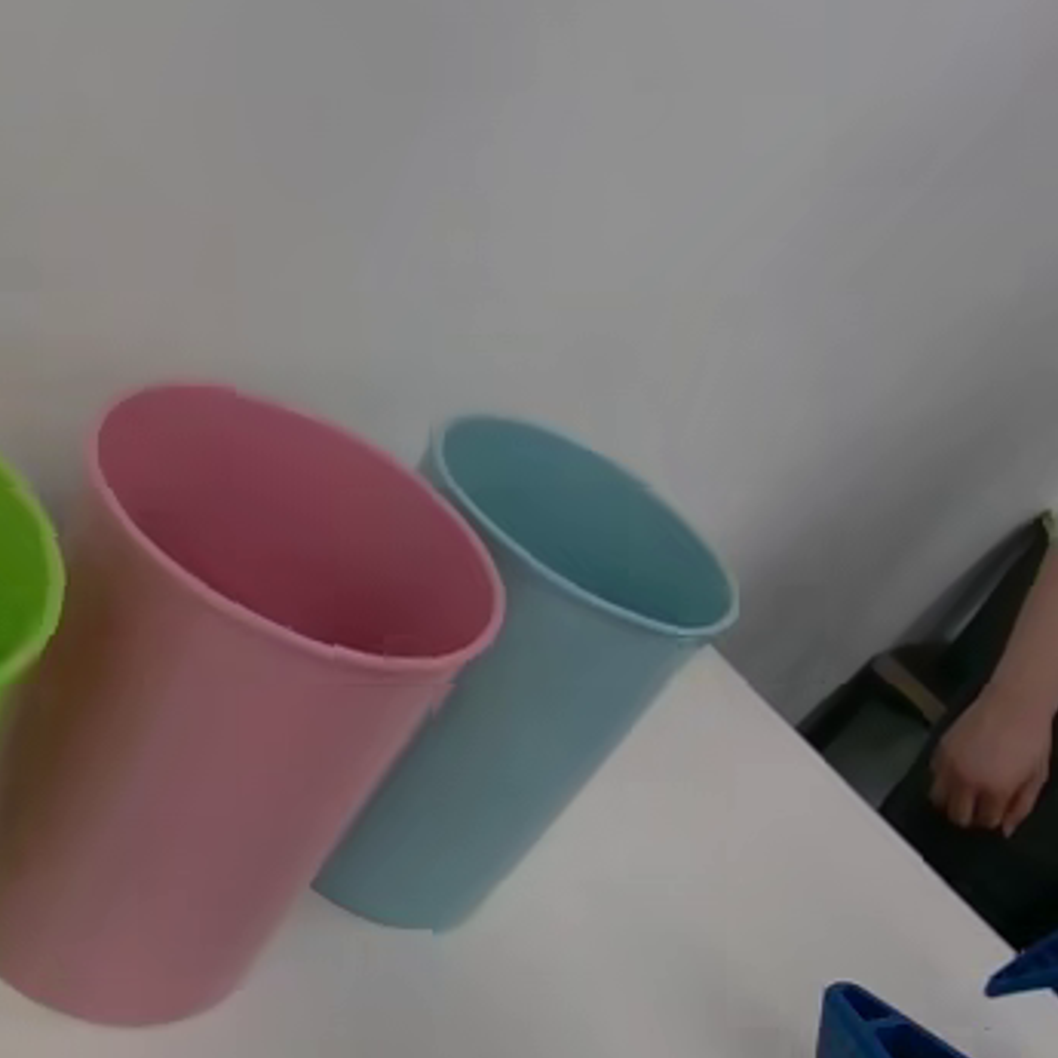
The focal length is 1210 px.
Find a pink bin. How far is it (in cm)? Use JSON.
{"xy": [243, 633], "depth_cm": 37.3}
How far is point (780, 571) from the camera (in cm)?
110.7
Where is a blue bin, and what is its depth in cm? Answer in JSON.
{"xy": [446, 838], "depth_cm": 57.7}
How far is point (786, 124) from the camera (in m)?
0.674
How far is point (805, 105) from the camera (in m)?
0.672
